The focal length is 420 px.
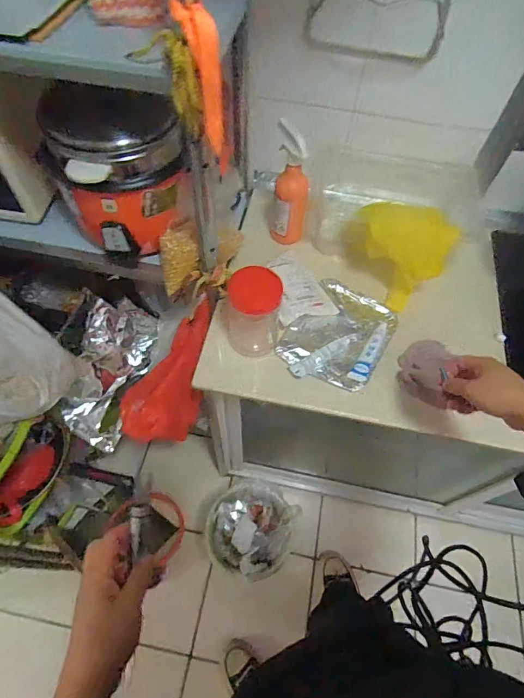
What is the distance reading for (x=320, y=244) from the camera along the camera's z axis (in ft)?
2.901

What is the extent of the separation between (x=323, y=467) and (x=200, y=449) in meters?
0.409

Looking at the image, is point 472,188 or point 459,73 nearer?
point 459,73

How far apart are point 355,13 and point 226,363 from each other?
61.1 cm

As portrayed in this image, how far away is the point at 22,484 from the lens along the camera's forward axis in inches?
39.73

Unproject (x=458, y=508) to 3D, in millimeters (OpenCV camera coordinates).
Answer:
(593, 480, 1251)

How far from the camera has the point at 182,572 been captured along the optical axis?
3.884 ft

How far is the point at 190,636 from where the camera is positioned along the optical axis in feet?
3.740

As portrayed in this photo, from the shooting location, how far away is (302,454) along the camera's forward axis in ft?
4.475

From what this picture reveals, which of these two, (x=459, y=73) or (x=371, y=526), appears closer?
(x=459, y=73)

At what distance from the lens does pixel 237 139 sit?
0.787m

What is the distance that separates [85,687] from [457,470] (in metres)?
1.175

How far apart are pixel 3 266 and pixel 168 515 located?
867 millimetres

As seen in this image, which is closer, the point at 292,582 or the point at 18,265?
the point at 18,265

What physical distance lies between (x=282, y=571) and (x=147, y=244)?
1.010 m

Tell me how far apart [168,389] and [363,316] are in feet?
1.386

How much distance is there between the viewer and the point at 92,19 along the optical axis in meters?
0.502

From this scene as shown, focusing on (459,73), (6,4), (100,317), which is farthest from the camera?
(100,317)

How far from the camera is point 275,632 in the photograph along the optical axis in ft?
3.851

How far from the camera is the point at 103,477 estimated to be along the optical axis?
4.141ft

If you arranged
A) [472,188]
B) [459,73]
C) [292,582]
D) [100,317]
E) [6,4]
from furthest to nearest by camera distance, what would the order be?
[292,582] → [100,317] → [472,188] → [459,73] → [6,4]

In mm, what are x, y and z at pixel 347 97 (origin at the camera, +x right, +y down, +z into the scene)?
(164, -485, 800)

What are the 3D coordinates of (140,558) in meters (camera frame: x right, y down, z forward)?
(-0.121, 0.209, 0.414)
